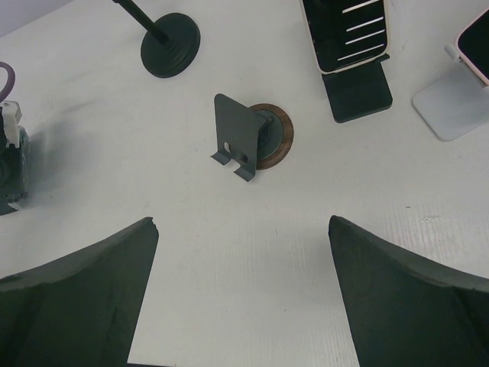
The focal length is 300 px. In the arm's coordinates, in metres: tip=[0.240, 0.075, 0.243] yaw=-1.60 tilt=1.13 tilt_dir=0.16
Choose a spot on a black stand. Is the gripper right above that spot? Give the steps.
Black stand: pixel (357, 93)
Going straight down, the gripper lands at: (316, 240)
Error right in the picture ≈ 0.061 m
Error up in the picture ≈ 0.176 m
Picture right, in the arm's axes = (cos(yaw), sin(yaw)) = (cos(-1.60), sin(-1.60)) = (-0.029, -1.000)
Picture up, in the arm's axes = (-sin(yaw), cos(yaw)) = (1.000, -0.029)
Move = error right × picture right + error up × picture up = 0.061 × (-0.029, -1.000) + 0.176 × (1.000, -0.029) = (0.174, -0.066) m
Target = tip + move = (0.240, 0.075) + (0.174, -0.066) = (0.414, 0.009) m
Length of the move = √(0.174² + (-0.066)²) = 0.186 m
Lined up (within 0.02 m)? 0.186 ≥ 0.02, so no
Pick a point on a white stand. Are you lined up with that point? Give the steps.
White stand: pixel (451, 111)
Going straight down, the gripper lands at: (316, 240)
Error right in the picture ≈ 0.155 m
Error up in the picture ≈ 0.137 m
Picture right, in the arm's axes = (cos(yaw), sin(yaw)) = (cos(-1.60), sin(-1.60)) = (-0.029, -1.000)
Picture up, in the arm's axes = (-sin(yaw), cos(yaw)) = (1.000, -0.029)
Move = error right × picture right + error up × picture up = 0.155 × (-0.029, -1.000) + 0.137 × (1.000, -0.029) = (0.133, -0.159) m
Target = tip + move = (0.240, 0.075) + (0.133, -0.159) = (0.373, -0.084) m
Length of the move = √(0.133² + (-0.159)²) = 0.207 m
Lined up (within 0.02 m)? 0.207 ≥ 0.02, so no
